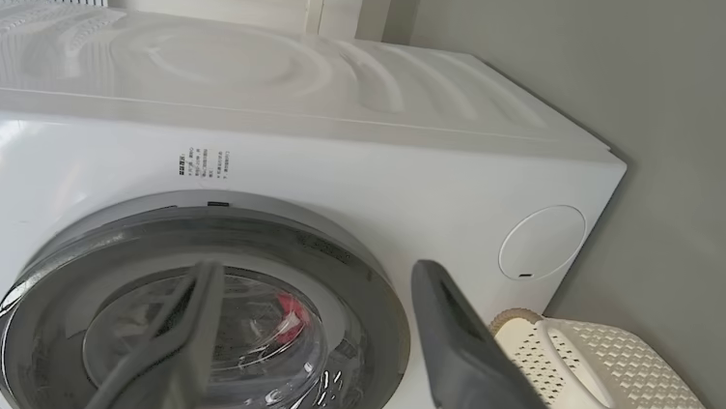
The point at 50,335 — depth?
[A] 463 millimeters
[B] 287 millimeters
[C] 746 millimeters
A
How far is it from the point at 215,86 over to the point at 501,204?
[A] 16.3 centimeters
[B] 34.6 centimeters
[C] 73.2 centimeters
B
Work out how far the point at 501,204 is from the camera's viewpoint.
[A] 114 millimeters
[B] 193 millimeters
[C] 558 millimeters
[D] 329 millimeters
C
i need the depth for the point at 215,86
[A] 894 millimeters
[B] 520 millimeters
B
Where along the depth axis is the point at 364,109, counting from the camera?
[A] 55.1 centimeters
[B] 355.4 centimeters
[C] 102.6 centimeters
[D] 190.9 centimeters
A
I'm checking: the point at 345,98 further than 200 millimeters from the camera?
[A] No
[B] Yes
B
